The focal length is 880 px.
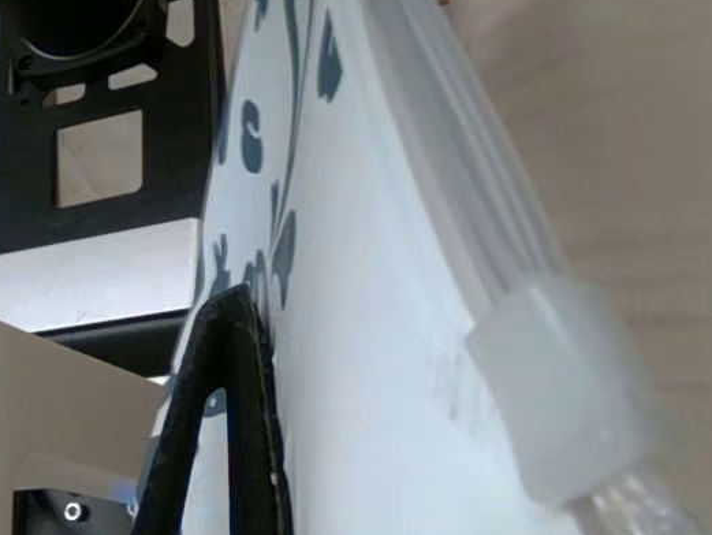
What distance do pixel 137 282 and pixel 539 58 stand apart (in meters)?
0.26

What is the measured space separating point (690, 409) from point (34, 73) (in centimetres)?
43.9

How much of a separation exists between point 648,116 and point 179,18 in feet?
1.15

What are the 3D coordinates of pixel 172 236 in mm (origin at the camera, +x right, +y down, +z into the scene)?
(-100, -18, 471)

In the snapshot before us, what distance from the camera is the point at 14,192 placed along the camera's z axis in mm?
517

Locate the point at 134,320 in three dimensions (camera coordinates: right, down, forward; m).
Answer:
(-0.119, 0.028, 0.460)

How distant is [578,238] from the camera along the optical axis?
0.26m

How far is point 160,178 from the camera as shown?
0.49 metres

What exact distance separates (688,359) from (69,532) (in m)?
0.34

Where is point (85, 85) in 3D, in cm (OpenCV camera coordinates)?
(-16.8, -11.4, 53.7)

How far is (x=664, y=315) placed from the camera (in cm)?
24.0

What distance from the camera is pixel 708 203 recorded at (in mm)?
246

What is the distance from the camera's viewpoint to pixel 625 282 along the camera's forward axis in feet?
0.81

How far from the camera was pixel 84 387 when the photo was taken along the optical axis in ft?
1.01

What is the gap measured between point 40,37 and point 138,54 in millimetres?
59

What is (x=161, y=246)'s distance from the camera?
18.53 inches

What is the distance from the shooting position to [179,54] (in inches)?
20.56

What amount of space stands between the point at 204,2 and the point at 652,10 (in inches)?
12.94
